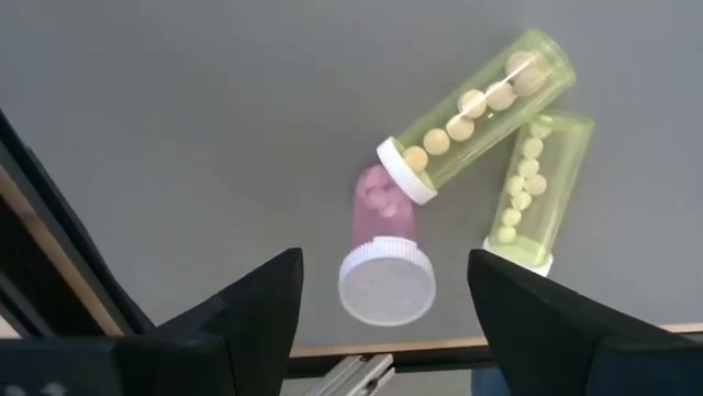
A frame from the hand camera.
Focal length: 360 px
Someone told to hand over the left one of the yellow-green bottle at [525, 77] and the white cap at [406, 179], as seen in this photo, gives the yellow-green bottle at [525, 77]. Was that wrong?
Yes.

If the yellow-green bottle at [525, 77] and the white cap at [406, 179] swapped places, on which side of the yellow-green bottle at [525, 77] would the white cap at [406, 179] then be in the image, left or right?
Right.

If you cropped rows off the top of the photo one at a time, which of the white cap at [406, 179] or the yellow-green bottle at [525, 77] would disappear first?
The yellow-green bottle.

